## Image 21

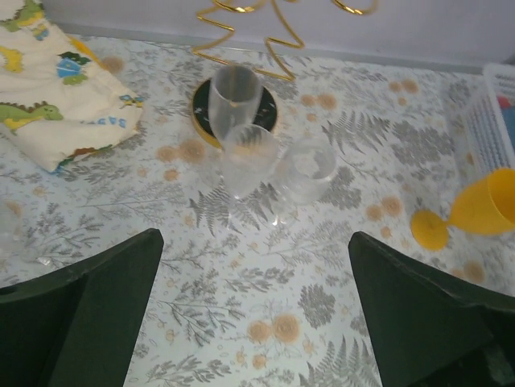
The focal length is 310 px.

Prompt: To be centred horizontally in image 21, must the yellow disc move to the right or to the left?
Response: left

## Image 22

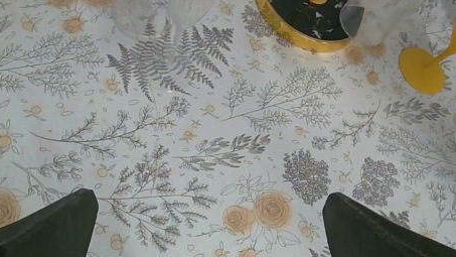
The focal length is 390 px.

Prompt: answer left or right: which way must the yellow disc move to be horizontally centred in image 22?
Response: left

